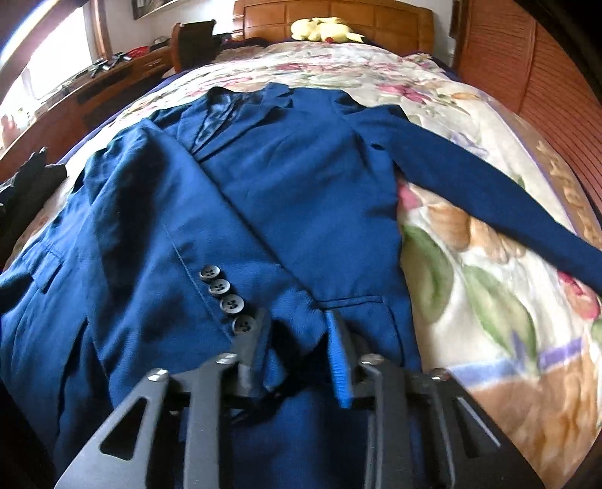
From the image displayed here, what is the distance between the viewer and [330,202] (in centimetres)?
16.4

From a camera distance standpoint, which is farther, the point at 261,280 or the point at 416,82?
the point at 416,82

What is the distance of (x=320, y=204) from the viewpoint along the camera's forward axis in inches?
6.46

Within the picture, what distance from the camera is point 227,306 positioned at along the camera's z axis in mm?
122

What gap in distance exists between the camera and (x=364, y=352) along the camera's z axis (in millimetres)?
82

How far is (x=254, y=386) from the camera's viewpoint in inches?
2.65

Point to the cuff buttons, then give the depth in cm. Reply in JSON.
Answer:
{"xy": [226, 297], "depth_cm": 12.5}

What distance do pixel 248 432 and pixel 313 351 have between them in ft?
0.189

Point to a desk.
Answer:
[75, 98]

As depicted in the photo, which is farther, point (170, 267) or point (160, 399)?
point (170, 267)

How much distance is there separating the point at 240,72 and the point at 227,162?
58.2 centimetres

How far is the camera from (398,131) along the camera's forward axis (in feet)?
0.634

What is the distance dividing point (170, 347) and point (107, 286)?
0.070m

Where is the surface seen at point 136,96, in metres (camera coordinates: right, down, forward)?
(-1.051, -1.025, 0.955)

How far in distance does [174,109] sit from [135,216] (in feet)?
0.810

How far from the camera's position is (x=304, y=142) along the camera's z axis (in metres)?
0.201

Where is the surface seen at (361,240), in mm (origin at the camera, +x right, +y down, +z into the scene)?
(41, -10, 149)

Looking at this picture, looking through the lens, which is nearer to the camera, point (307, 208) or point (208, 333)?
point (208, 333)

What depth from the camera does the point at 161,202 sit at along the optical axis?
174 mm
